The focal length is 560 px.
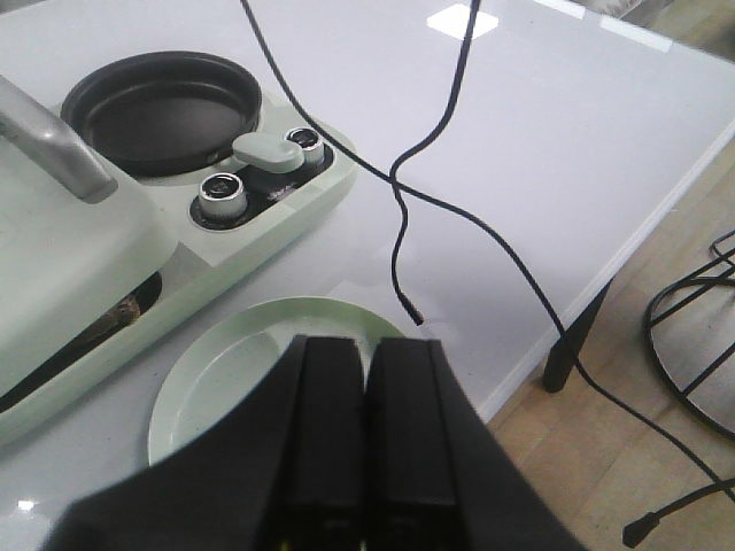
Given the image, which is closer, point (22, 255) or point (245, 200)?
point (22, 255)

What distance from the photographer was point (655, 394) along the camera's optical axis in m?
1.33

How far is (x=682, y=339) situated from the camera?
1.43 m

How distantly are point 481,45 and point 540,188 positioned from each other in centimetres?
28.3

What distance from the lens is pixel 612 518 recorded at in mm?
1136

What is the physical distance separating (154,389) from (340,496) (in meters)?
0.36

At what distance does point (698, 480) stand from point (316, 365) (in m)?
1.38

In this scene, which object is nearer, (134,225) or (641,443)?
(134,225)

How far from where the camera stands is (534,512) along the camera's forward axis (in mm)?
68

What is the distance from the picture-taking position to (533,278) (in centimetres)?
47.4

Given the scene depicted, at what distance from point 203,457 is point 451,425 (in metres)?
0.04

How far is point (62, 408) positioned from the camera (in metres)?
0.38

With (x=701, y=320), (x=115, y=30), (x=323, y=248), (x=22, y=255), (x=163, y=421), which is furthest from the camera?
(x=701, y=320)

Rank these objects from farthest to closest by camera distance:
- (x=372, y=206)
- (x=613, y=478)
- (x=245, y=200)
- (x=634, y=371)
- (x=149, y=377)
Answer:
(x=634, y=371), (x=613, y=478), (x=372, y=206), (x=245, y=200), (x=149, y=377)

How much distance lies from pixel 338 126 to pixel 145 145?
204mm

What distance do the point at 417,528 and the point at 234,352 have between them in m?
0.35

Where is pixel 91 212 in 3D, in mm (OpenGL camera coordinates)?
(-166, 22, -339)

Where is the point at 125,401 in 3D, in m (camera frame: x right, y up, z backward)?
(-0.165, -0.103, -0.385)

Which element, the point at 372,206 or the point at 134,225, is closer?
the point at 134,225

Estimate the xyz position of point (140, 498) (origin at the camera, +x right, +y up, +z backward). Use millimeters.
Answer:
(-25, -28, -63)

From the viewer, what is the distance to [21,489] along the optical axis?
1.131ft

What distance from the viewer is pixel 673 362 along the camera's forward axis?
1382 mm

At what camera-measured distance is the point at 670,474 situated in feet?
3.94
